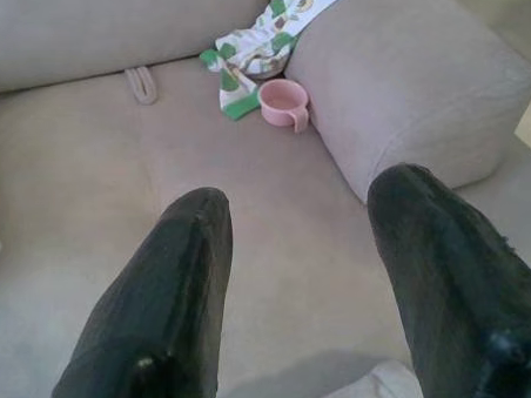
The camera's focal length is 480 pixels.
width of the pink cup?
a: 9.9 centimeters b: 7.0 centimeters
b
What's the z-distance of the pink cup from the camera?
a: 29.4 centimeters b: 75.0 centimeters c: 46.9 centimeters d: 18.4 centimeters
b
